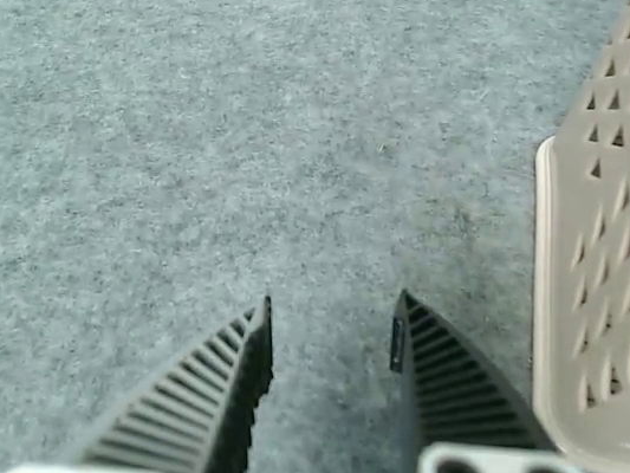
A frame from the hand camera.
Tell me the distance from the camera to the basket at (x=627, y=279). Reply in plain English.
The camera is 13 centimeters from the basket at (x=627, y=279).

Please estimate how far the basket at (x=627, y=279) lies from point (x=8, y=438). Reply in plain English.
~17 centimeters

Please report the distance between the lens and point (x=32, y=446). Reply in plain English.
I'd estimate 16 centimeters.

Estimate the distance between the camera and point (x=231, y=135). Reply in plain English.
Close to 21 centimeters.

